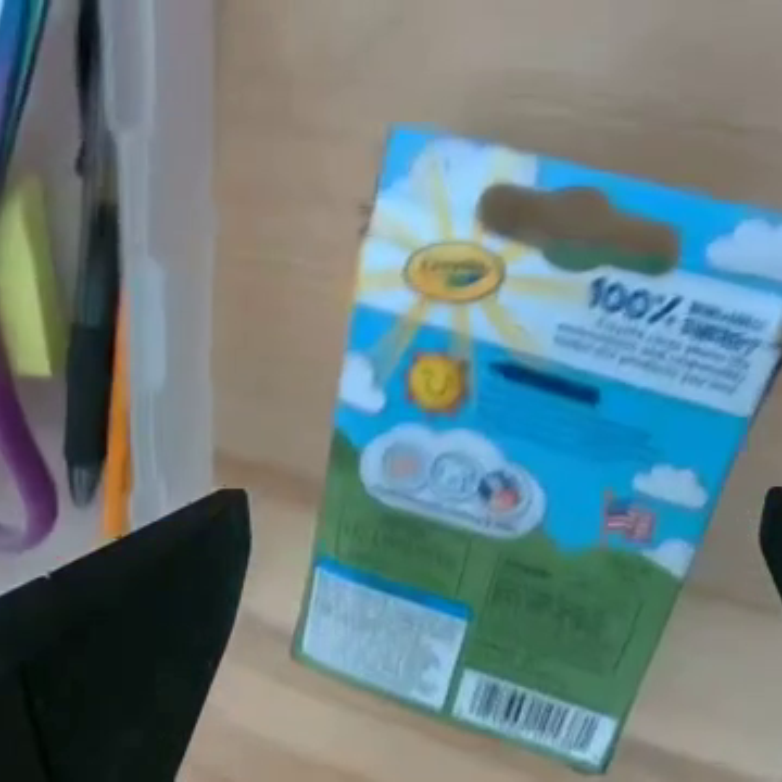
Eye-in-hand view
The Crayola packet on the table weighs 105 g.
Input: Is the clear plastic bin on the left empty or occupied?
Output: occupied
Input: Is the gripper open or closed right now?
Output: The gripper is open, with its two fingers wide apart.
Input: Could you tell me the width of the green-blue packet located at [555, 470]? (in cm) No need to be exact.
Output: 7 cm
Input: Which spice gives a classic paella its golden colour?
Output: saffron
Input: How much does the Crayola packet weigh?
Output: 105 g
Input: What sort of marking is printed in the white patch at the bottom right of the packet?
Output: a barcode
